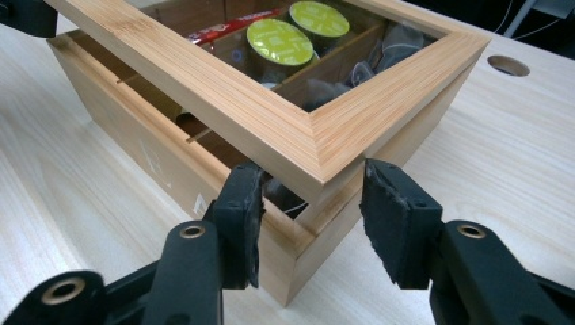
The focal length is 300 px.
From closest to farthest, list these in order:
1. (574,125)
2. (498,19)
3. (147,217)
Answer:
1. (147,217)
2. (574,125)
3. (498,19)

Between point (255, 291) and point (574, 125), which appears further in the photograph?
point (574, 125)

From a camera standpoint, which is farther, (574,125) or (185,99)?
(574,125)

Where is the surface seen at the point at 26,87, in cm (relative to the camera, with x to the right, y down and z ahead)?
(-25.0, -7.2, 28.1)

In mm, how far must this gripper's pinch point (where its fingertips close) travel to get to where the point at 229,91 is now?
45

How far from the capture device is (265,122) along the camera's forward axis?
9.8 cm

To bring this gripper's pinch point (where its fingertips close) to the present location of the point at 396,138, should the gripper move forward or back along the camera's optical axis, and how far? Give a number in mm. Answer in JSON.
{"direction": "forward", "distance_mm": 49}

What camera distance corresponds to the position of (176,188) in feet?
0.60

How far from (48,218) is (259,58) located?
182 millimetres

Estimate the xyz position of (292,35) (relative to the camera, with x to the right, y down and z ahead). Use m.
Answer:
(0.004, -0.102, 0.236)

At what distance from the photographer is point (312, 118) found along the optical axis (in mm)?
106

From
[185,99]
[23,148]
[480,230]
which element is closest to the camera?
[480,230]

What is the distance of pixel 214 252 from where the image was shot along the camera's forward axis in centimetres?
6.1

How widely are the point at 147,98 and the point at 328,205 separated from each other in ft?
0.48

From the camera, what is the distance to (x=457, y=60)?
18.7 cm

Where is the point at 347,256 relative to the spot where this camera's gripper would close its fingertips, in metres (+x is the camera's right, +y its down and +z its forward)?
(0.031, 0.056, 0.081)

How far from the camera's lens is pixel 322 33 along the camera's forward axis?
0.24 meters

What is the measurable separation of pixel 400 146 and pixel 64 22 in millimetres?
427

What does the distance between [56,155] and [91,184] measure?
1.88 inches

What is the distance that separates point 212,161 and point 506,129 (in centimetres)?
29.6

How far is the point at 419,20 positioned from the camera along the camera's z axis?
0.23m

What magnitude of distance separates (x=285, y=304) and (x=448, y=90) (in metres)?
0.18

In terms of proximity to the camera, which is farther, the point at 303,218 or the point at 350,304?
the point at 350,304

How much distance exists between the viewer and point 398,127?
126mm

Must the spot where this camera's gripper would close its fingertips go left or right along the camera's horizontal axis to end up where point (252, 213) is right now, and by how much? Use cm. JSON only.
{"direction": "left", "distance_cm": 1.8}

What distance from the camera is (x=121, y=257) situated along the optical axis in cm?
18.2

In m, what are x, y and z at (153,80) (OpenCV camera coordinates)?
(-0.062, -0.038, 0.137)
